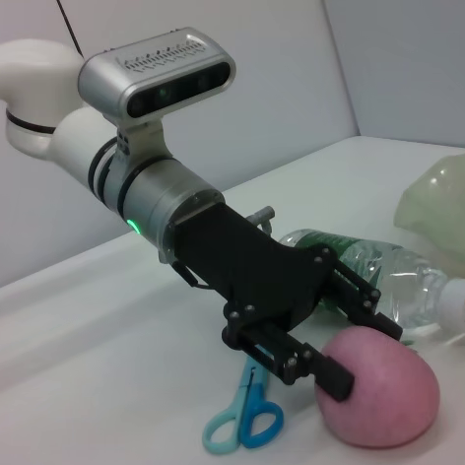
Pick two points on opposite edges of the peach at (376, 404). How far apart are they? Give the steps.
Actual span ~ 5.9 cm
Edges: (368, 447), (389, 337)
Span in the image = sqrt((389 - 368)**2 + (447 - 337)**2) = 112 px
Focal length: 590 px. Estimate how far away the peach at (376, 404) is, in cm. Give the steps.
Depth = focal length * actual span / span in the image = 590 * 5.9 / 112 = 31.1 cm
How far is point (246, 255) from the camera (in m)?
0.35
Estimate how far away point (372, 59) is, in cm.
82.0
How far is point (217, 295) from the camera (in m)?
0.56
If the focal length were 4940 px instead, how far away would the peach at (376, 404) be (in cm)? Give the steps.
Depth = focal length * actual span / span in the image = 4940 * 5.9 / 112 = 260.2 cm
